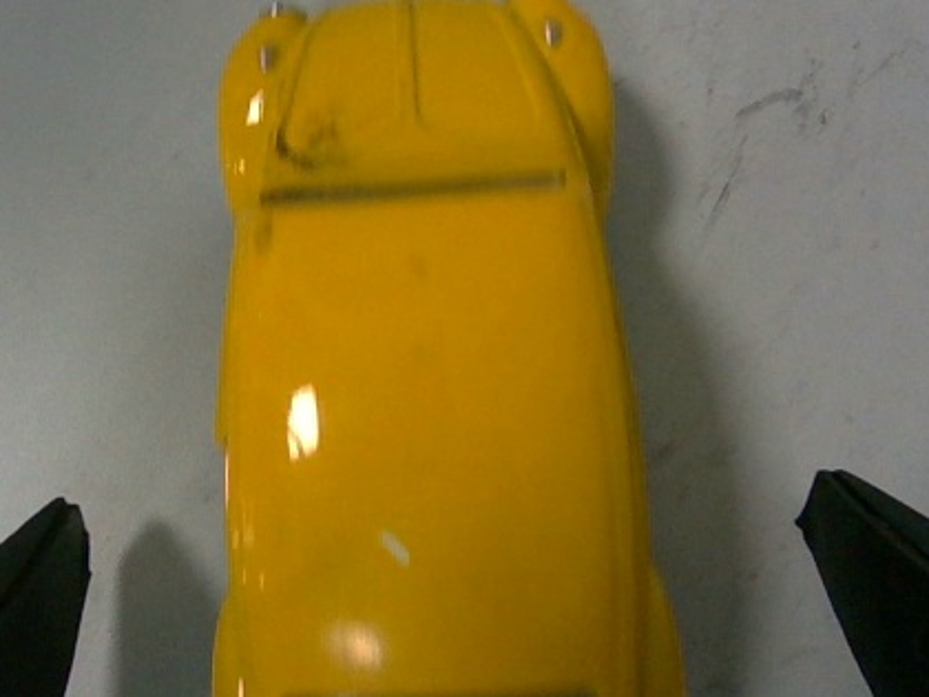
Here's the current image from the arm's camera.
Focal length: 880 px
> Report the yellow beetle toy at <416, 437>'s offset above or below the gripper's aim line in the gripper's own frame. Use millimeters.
20 mm up
